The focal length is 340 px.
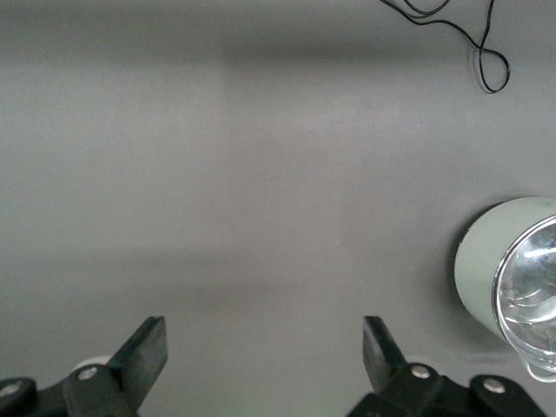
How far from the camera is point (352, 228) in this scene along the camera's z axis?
0.603m

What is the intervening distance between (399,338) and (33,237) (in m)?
0.706

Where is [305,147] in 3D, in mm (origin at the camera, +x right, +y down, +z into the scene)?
(43, -108, 582)

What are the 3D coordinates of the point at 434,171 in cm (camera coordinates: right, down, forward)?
(27.0, -6.7, 58.6)

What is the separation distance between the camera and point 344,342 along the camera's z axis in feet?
2.089

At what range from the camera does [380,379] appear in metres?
0.123

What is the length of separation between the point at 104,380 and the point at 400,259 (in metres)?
0.576

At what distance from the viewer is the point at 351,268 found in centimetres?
61.4

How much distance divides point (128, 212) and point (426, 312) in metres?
0.578

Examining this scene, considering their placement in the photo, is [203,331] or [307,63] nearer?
[307,63]

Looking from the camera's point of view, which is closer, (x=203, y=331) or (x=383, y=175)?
(x=383, y=175)

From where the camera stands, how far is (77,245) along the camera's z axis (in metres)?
0.613

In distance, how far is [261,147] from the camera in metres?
0.583

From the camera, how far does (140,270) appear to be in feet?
2.030

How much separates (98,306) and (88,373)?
60.3cm

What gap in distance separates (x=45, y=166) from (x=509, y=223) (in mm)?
779

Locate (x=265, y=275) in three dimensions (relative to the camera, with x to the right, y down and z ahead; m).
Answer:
(-0.027, 0.121, 0.618)

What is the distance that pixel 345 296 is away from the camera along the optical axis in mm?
623

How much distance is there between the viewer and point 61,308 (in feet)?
2.072

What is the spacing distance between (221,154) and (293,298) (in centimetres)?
29.3

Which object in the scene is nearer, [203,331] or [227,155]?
[227,155]
